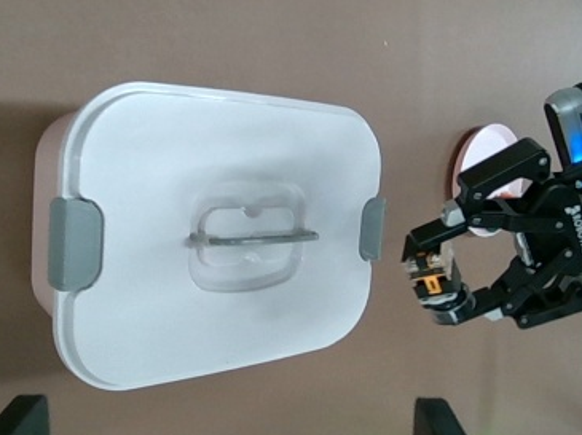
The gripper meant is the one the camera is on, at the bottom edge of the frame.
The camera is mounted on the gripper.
Distance of the switch at (437, 281) from the gripper fingertips in mm? Leave out the unit.
349
